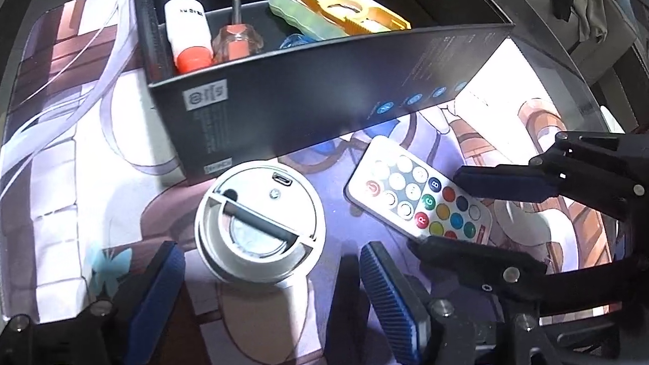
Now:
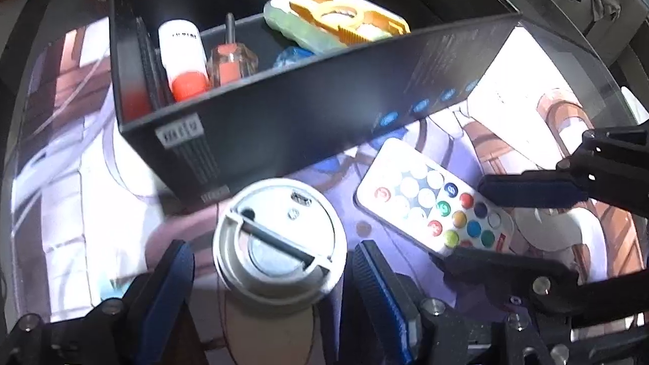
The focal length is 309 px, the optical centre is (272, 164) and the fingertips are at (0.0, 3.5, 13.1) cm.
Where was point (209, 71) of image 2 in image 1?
[216, 48]
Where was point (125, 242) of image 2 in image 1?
[119, 211]
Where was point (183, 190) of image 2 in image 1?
[190, 158]
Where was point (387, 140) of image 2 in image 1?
[378, 136]
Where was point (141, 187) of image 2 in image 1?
[139, 156]
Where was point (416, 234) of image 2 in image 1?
[402, 224]
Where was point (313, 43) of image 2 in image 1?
[317, 32]
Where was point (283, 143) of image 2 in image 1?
[290, 120]
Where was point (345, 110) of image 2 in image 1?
[345, 96]
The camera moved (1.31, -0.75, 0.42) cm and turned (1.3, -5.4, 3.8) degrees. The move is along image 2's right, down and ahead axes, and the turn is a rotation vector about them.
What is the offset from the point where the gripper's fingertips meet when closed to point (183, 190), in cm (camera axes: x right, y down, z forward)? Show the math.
Same point in image 1: (190, 158)
Lens distortion: small
With the camera's turn undone = (190, 158) rotated by (-1.3, 5.4, -3.8) degrees = (221, 169)
Disparity in x = 221 - 183 = 38 px
Pixels from centre = 221 - 272 = -51 px
Depth = (focal length * move right - pixels from centre * move ahead) / disparity = (309 * 1.31 - (-51) * 0.42) / 38 = (404.79 - (-21.42)) / 38 = 426.21 / 38 = 11.2 cm
Right of the camera = (x - centre x) * depth / focal length = (183 - 272) * 11.2 / 309 = -3.2 cm
Down from the camera = (y - centre y) * depth / focal length = (190 - 164) * 11.2 / 309 = 0.9 cm
Offset = (right, down, depth) - fingertips = (-3.2, 0.9, 11.2) - (0.0, 3.5, 13.1) = (-3.2, -2.6, -1.9) cm
Between the fingers? no
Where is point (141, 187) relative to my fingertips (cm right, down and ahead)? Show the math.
Same point in image 1: (139, 156)
Lens distortion: small
With the camera's turn undone = (139, 156) rotated by (-1.3, 5.4, -3.8) degrees = (172, 171)
Disparity in x = 172 - 141 = 31 px
Pixels from centre = 172 - 272 = -100 px
Depth = (focal length * move right - pixels from centre * move ahead) / disparity = (309 * 1.31 - (-100) * 0.42) / 31 = (404.79 - (-42)) / 31 = 446.79 / 31 = 14.4 cm
Right of the camera ~ -6.5 cm
Down from the camera ~ 1.1 cm
Offset = (right, down, depth) - fingertips = (-6.5, 1.1, 14.4) - (0.0, 3.5, 13.1) = (-6.5, -2.4, 1.3) cm
Between the fingers? no
